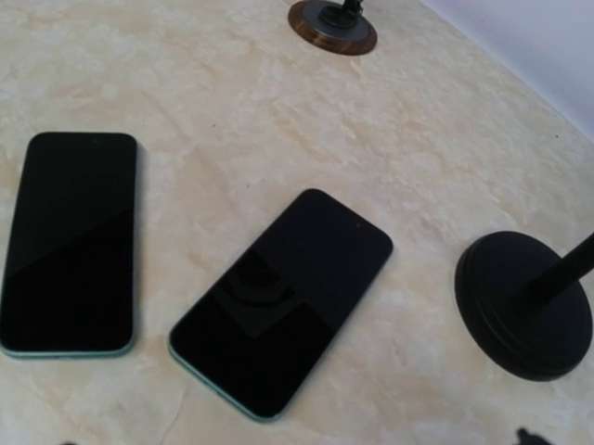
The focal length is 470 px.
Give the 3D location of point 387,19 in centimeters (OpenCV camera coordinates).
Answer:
(10.8, -23.2, 50.8)

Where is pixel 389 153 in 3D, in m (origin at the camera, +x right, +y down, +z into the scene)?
(0.077, -0.055, 0.369)

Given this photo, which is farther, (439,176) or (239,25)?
(239,25)

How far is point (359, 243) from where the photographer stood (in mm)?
297

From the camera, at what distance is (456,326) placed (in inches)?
11.43

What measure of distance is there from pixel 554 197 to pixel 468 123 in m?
0.105

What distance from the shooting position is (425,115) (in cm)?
41.4

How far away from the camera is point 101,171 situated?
10.90 inches

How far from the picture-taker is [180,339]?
0.233 meters

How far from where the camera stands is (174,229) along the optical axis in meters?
0.278

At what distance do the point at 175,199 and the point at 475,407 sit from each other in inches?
8.74

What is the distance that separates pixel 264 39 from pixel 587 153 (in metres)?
0.363

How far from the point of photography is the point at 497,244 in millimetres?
323

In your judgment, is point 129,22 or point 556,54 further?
point 556,54

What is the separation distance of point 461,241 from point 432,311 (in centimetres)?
7.0

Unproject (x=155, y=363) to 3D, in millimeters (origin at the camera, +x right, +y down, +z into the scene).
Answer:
(-69, 71, 229)

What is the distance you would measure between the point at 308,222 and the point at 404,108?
0.176m

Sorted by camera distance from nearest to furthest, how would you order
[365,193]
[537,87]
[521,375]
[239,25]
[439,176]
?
1. [521,375]
2. [365,193]
3. [439,176]
4. [239,25]
5. [537,87]

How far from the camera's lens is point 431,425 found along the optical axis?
24.7 centimetres

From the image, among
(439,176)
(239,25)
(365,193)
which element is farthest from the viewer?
(239,25)

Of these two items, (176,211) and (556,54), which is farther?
(556,54)

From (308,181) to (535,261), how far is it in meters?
0.174

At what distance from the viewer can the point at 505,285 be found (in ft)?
0.983
